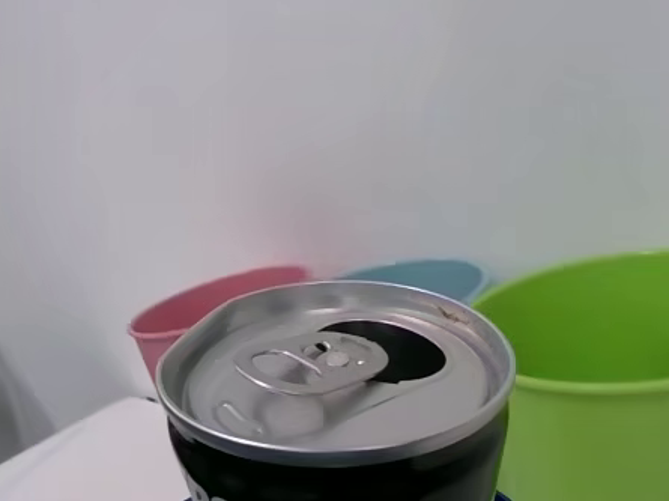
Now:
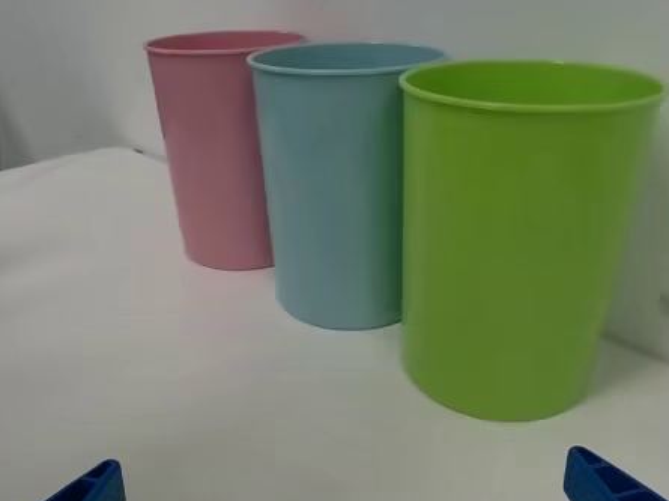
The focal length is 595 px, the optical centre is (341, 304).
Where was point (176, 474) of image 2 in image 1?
out of view
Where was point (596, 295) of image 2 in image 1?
out of view
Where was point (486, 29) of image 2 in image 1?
[525, 236]
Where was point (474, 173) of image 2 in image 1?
[612, 485]
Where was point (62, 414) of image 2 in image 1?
out of view
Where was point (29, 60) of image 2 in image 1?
[32, 328]
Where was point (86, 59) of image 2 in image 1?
[85, 321]
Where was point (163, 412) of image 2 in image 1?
out of view
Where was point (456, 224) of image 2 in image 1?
out of view
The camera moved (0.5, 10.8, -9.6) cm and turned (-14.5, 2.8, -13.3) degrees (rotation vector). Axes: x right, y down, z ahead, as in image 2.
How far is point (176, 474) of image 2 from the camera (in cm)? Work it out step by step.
In image 1: out of view, so can't triangulate
Depth ≈ 38.2 cm
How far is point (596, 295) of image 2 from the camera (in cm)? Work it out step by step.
In image 1: out of view, so can't triangulate
Depth ≈ 38.3 cm
